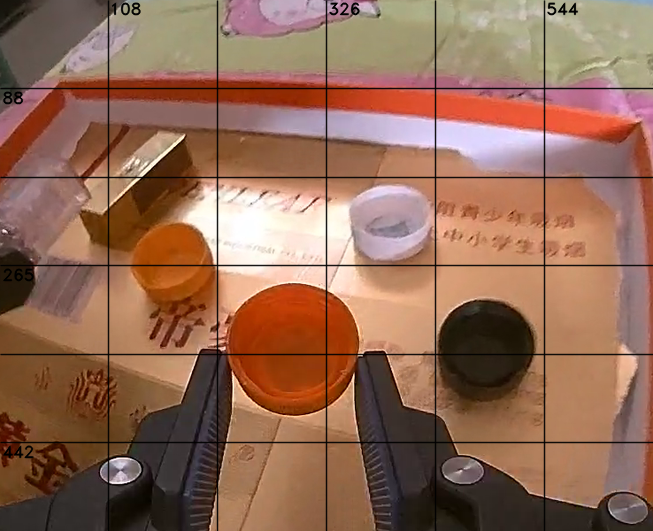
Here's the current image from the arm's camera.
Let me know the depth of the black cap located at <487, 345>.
~16.1cm
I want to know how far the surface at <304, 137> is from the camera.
~25.4cm
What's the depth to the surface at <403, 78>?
~28.3cm
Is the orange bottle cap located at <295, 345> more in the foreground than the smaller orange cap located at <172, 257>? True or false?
True
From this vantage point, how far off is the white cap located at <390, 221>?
~19.8cm
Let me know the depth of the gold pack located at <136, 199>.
~22.5cm
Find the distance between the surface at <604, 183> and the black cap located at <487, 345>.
~9.7cm
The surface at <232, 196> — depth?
~23.7cm
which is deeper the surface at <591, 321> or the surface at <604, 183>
The surface at <604, 183>
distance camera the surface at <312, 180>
~23.5cm
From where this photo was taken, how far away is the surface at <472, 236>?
~20.2cm
